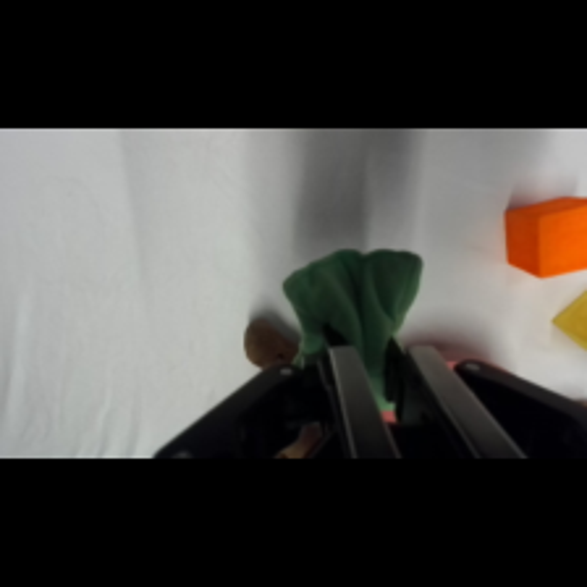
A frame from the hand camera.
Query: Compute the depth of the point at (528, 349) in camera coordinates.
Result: 34.9 centimetres.
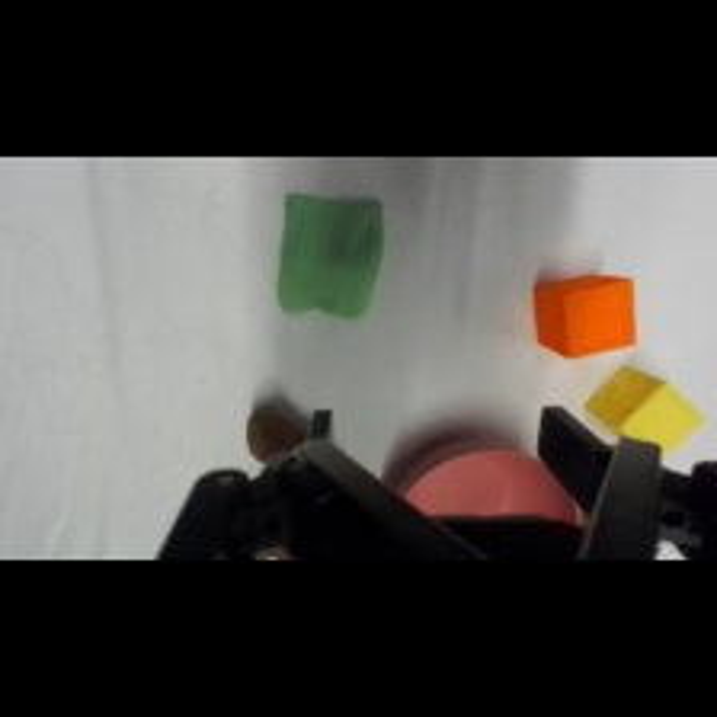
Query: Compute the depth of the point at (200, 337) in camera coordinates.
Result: 34.9 centimetres.
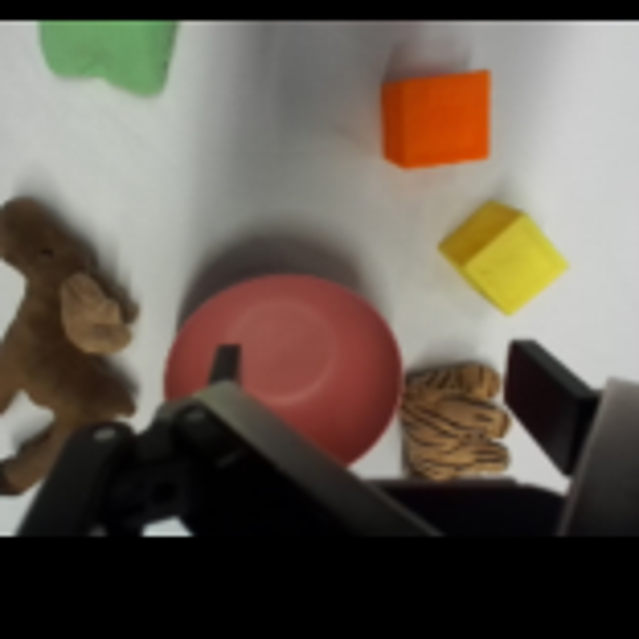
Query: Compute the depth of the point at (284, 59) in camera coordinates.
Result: 33.5 centimetres.
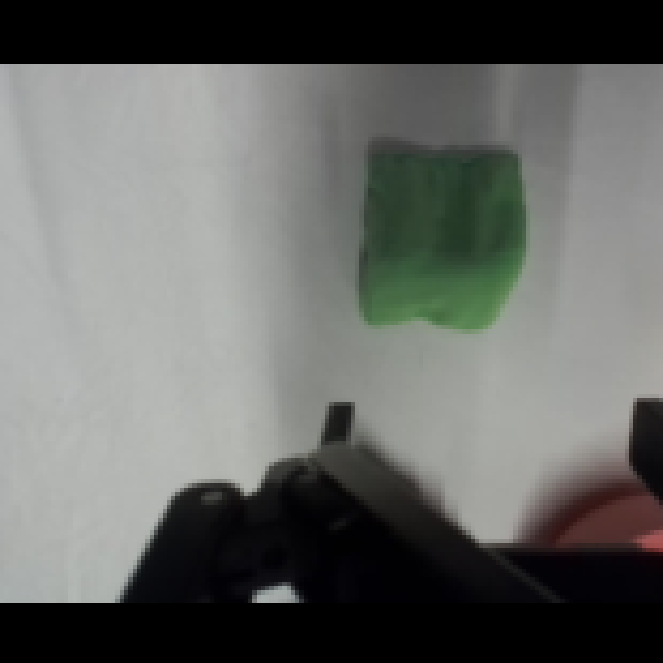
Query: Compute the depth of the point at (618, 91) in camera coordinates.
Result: 25.9 centimetres.
